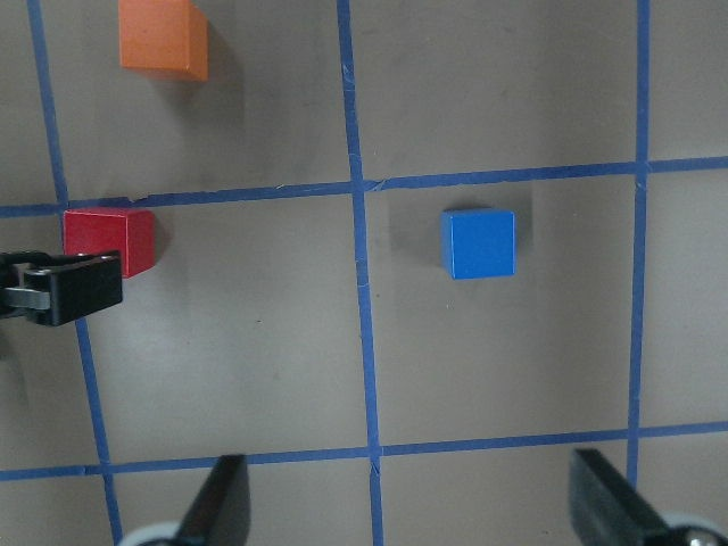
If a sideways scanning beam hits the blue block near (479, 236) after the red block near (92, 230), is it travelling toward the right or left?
right
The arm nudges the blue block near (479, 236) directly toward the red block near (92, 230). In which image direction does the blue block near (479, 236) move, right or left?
left
